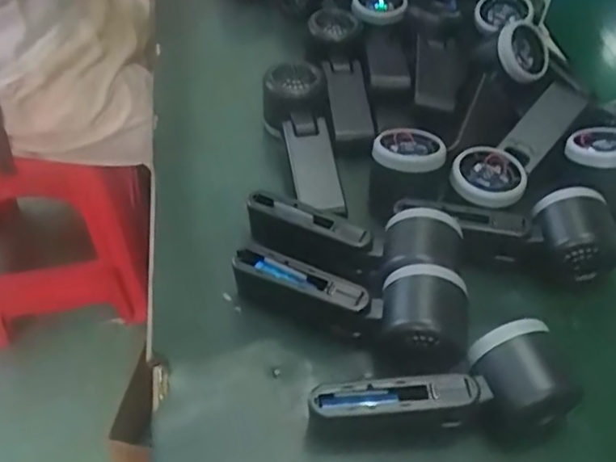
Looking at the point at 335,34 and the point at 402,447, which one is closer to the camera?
the point at 402,447

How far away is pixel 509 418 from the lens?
37.9cm

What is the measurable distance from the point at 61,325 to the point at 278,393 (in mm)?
905

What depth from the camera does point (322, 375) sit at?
426 millimetres

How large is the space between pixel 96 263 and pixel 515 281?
2.770 ft

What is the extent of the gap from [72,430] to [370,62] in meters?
0.94

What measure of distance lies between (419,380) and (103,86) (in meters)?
0.75

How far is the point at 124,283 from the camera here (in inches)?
46.16

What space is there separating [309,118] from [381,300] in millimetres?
199

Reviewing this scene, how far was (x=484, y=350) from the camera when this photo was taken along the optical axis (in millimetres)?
400

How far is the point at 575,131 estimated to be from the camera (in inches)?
21.45

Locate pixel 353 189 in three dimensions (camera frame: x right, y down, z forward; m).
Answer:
(0.042, -0.038, 0.579)

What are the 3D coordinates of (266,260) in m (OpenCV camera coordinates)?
(-0.030, 0.021, 0.451)

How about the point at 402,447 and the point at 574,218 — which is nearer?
the point at 402,447

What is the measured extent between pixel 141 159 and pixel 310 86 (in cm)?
51.5

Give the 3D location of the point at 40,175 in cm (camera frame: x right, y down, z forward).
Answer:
(-41.8, -8.7, 99.0)

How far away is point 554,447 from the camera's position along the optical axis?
408mm

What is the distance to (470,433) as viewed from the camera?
0.41m

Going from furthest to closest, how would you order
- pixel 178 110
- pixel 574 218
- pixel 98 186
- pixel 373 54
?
pixel 98 186 → pixel 178 110 → pixel 373 54 → pixel 574 218

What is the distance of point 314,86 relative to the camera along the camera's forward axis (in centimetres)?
56.4

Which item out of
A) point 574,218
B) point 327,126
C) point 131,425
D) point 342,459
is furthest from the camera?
point 131,425

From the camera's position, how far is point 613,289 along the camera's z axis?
47.7 centimetres
